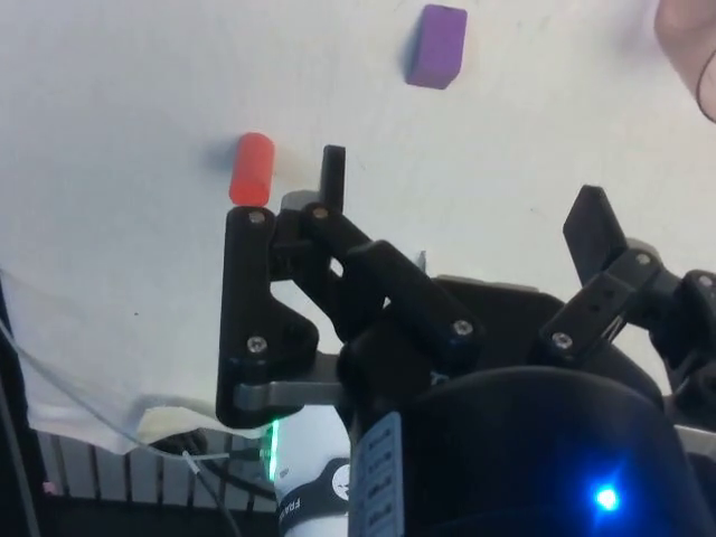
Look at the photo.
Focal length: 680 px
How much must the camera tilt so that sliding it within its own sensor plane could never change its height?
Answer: 43 deg
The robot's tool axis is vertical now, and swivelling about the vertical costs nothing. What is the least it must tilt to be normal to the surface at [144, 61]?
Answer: 0 deg
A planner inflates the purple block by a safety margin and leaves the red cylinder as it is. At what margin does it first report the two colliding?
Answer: 11 cm
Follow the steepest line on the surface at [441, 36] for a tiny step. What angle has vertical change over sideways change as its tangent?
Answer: 44 deg
